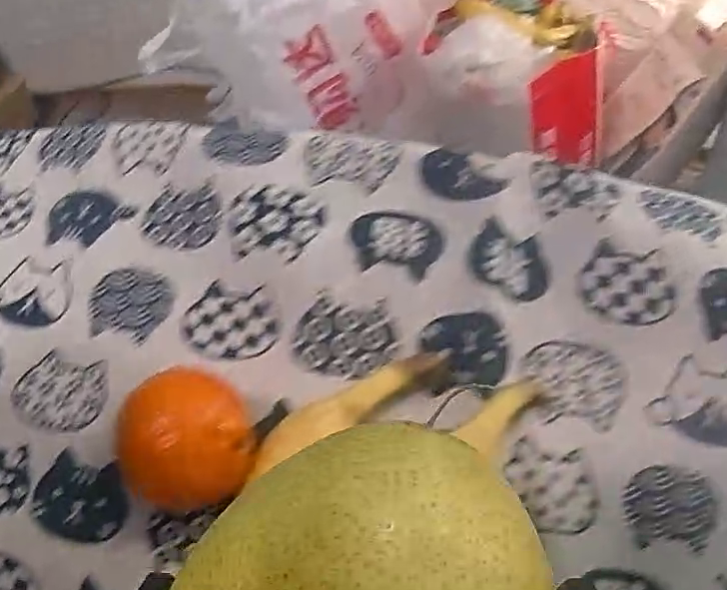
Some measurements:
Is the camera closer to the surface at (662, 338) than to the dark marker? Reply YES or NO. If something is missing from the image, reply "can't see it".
can't see it
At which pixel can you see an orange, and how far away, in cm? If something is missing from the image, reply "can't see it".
(182, 436), 18.4 cm
